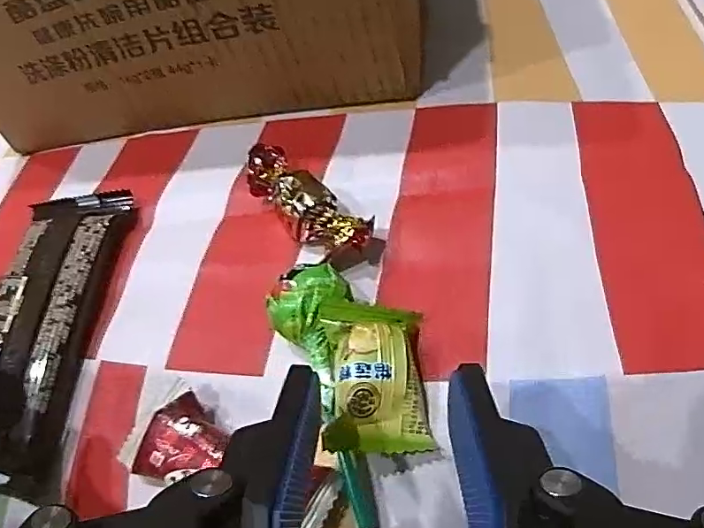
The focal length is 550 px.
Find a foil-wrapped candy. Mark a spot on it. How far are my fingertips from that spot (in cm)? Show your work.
Where the fingertips would meet: at (388, 384), depth ≈ 12.9 cm
Foil-wrapped candy: at (299, 196), depth ≈ 18.1 cm
Ahead = object depth - fingertip depth = 18.1 - 12.9 = 5.2 cm
Right of the fingertips ≈ -2.9 cm
Down from the fingertips ≈ -4.9 cm
Distance = sqrt(ahead^2 + right^2 + down^2) = sqrt(5.2^2 + (-2.9)^2 + (-4.9)^2) = 7.7 cm
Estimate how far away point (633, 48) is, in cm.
22.8
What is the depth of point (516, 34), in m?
0.246
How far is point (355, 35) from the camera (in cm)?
19.9
